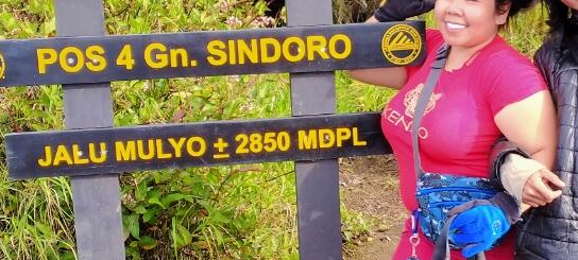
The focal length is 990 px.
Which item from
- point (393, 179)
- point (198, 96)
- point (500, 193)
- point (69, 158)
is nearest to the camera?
point (500, 193)

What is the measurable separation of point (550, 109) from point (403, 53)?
66cm

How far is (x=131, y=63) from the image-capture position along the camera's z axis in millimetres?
3215

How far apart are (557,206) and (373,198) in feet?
10.5

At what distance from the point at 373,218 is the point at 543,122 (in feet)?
9.61

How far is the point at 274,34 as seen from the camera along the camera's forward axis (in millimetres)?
3250

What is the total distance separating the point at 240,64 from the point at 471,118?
825 mm

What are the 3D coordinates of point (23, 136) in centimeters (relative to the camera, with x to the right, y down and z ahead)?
(-85, 2, 323)

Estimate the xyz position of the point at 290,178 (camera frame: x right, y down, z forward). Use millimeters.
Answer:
(10, 242, 4858)

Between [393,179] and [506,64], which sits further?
[393,179]

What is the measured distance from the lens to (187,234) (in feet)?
13.3

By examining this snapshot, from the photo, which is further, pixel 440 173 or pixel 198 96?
pixel 198 96

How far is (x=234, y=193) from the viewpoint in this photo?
172 inches

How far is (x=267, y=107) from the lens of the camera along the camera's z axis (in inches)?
184

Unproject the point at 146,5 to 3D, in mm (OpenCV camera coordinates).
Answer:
(-602, -525, 4247)

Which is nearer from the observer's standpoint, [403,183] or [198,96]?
[403,183]

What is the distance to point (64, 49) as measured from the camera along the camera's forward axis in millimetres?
3185

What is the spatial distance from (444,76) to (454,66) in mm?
43

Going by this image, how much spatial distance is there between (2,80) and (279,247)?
5.94 ft

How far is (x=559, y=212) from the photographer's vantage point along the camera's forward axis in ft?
8.79

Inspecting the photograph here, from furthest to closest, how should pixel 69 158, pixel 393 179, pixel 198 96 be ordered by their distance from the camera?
pixel 393 179 > pixel 198 96 > pixel 69 158

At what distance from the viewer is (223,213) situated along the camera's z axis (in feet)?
13.5

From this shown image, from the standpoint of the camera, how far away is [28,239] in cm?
409
